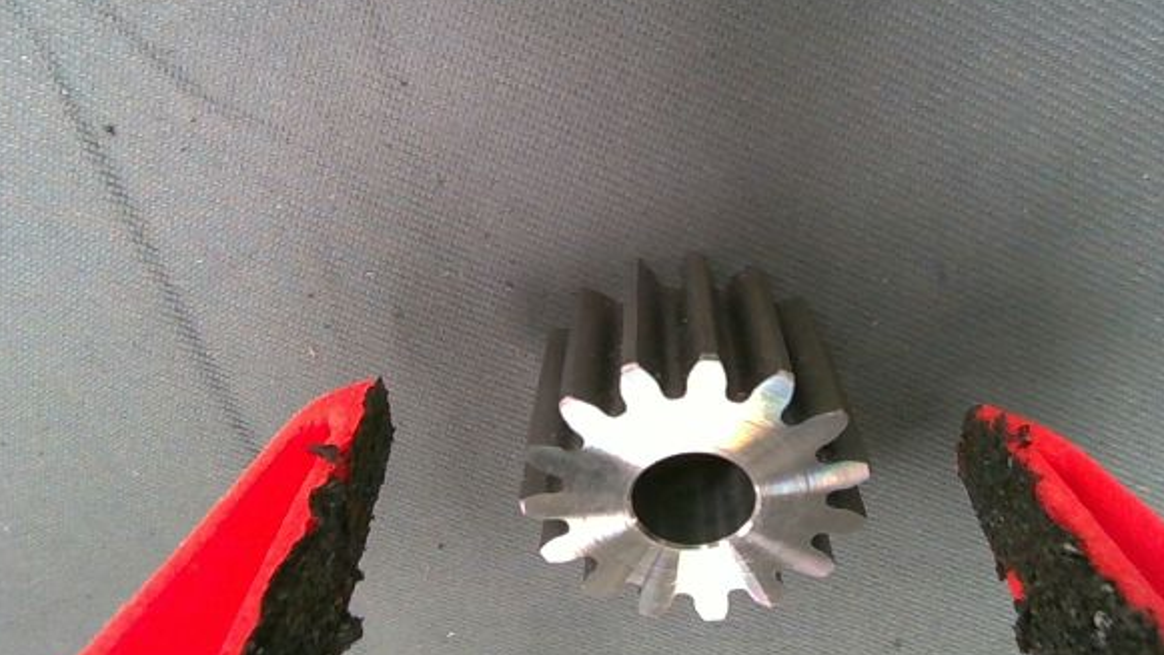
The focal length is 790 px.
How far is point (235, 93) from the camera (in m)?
0.101
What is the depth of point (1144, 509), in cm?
7.3
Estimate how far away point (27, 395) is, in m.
0.126
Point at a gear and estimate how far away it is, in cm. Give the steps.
Location: (696, 433)
Opposite edges: (533, 414), (867, 466)
Span in the image = √((867 − 533)² + (466 − 414)²) = 338 px
Physical span ≈ 4.0 cm
Depth = focal length × physical span ÷ span in the image = 790 × 4.0 ÷ 338 = 9.3 cm
